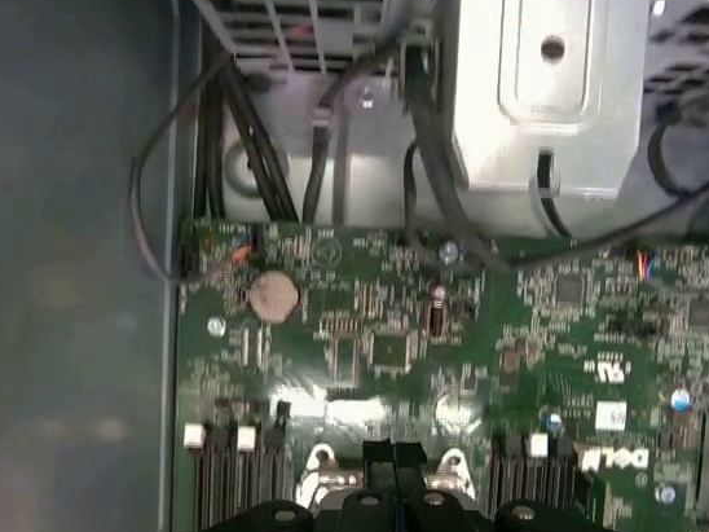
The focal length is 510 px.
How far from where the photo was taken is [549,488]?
21.4 cm

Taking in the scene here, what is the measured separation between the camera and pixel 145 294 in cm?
18.8

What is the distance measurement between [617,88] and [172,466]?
21.4 cm

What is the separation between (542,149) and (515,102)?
14 mm

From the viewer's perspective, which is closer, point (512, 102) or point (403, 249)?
point (512, 102)

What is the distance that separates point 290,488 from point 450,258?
11.9 cm

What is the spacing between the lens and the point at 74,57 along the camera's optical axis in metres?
0.13

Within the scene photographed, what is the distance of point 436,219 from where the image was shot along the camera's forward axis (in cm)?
22.2

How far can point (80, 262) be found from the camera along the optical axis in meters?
0.14

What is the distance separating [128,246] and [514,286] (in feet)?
0.49

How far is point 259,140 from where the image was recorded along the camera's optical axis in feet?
0.72

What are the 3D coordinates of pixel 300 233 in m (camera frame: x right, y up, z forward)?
(-0.022, 0.013, 0.214)

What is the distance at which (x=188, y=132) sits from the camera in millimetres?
221

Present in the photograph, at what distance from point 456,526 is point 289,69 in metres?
0.18

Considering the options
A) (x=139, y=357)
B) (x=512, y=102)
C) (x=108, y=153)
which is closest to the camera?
(x=512, y=102)

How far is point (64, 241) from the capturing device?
0.13 m

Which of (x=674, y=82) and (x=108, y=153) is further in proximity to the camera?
(x=674, y=82)

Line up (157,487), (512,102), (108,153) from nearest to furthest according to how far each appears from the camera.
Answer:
(512,102), (108,153), (157,487)

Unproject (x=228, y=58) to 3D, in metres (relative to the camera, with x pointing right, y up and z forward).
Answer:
(-0.049, 0.081, 0.199)

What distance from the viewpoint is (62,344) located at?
0.443 ft

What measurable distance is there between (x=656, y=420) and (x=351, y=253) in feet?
0.50

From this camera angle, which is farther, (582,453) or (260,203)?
(260,203)

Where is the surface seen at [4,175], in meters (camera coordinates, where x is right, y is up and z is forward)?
(-0.074, 0.019, 0.109)
